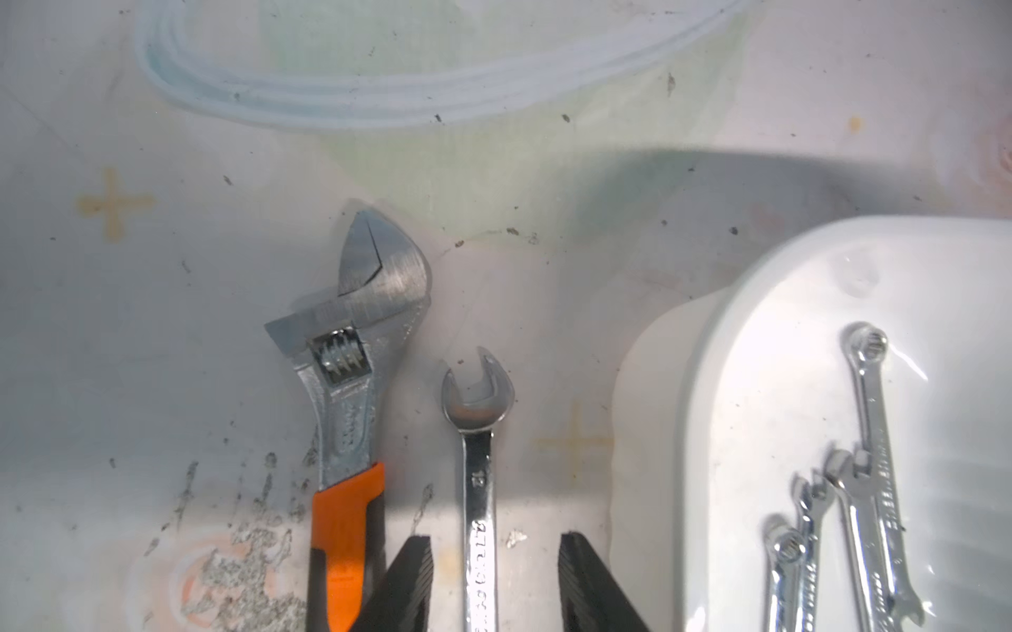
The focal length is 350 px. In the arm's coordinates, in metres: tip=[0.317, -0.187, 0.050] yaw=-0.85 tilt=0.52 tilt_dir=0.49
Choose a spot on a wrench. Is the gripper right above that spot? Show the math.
Wrench: pixel (478, 493)
Going straight down, the gripper lands at: (483, 485)
Offset right in the image: about -0.001 m
Offset up in the image: about -0.003 m
Image right, in the arm's axes = (cos(yaw), sin(yaw)) = (cos(-0.85), sin(-0.85)) = (0.660, -0.751)
Image up, in the arm's axes = (-sin(yaw), cos(yaw)) = (0.751, 0.660)
Move = offset right * image right + offset up * image up = -0.001 * (0.660, -0.751) + (-0.003) * (0.751, 0.660) = (-0.003, -0.001) m
Target = tip + move = (0.317, -0.187) + (-0.003, -0.001) = (0.314, -0.188) m
Length of the move = sqrt((-0.003)^2 + (-0.001)^2) = 0.003 m
Lined up (within 0.02 m)? 0.003 < 0.02, so yes
